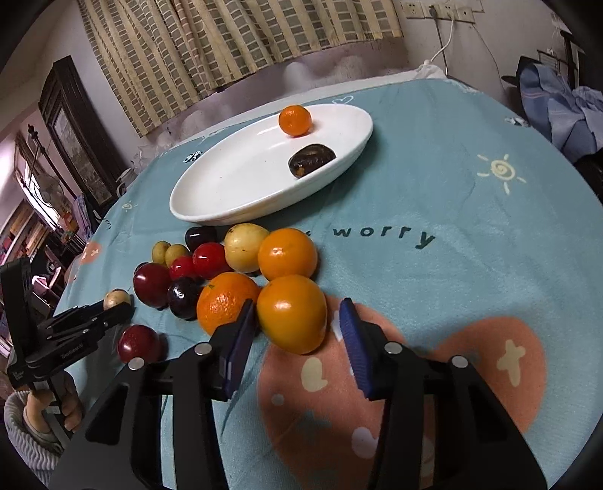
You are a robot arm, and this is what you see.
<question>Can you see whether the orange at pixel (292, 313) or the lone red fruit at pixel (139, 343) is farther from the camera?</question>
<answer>the lone red fruit</answer>
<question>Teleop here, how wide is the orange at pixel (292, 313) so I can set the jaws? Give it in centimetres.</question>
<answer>3.5 centimetres</answer>
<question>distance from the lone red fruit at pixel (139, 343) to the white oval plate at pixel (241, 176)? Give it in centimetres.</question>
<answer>22.3 centimetres</answer>
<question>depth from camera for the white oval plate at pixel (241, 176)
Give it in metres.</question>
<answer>0.279 metres</answer>
